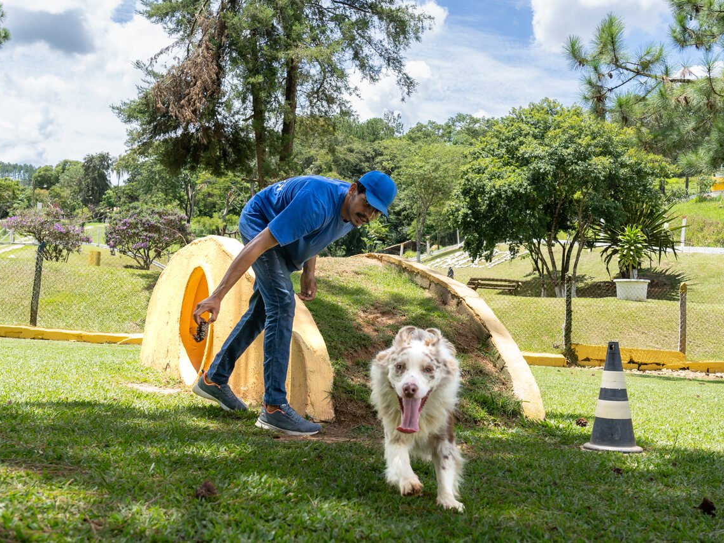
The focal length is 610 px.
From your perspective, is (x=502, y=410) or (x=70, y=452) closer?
(x=70, y=452)

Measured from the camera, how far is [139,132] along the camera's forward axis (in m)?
18.1

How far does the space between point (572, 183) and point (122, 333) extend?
18.9 meters

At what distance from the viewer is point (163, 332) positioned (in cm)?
744

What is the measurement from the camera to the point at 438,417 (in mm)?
3405

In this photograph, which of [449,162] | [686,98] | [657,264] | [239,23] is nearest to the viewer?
[686,98]

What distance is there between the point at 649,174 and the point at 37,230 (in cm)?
2690

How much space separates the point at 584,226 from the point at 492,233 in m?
4.07

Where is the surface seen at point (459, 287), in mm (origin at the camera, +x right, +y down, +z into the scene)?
(1240, 203, 7807)

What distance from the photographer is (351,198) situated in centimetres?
420

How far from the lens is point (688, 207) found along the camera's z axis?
44.2m

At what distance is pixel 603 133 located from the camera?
83.8ft

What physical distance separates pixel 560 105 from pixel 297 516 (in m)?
30.0

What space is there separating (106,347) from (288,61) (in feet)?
30.3

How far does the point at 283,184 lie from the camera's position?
14.9 ft

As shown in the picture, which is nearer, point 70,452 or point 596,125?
point 70,452

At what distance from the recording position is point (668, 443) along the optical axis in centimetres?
510

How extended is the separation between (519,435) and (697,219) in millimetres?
39407

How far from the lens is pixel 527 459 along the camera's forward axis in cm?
426

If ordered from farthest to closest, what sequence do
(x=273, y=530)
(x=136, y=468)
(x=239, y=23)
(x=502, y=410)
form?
(x=239, y=23)
(x=502, y=410)
(x=136, y=468)
(x=273, y=530)

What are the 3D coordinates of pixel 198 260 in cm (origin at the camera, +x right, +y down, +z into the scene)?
(-183, -13, 686)

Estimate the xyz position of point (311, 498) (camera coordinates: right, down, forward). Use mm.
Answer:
(-254, 1145, 3087)

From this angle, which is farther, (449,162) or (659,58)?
(449,162)
